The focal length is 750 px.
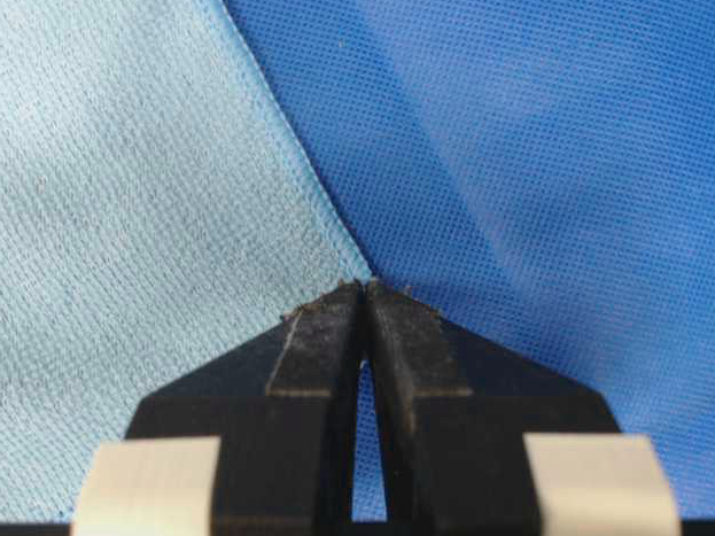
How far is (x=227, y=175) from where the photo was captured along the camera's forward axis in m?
0.162

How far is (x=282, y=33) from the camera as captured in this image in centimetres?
16.4

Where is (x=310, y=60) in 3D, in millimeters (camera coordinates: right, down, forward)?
(-10, -46, 164)

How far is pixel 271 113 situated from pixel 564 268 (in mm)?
73

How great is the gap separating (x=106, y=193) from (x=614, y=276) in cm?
10.9

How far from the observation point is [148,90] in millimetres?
161

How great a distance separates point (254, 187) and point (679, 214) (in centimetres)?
8.8

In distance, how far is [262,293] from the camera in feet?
0.532

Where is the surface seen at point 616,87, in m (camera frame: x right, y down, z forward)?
(0.052, -0.036, 0.149)

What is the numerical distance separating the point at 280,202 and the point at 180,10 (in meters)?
0.046

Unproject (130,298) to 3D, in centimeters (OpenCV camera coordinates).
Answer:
(-4.9, 0.7, 16.1)

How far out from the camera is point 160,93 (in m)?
0.161

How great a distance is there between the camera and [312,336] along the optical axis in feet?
0.375

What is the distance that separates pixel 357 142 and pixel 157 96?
44mm

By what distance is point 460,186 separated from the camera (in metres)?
0.154

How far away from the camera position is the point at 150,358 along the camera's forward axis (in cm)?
16.1

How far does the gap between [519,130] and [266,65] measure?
0.186 feet

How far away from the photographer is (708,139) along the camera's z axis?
0.492 feet
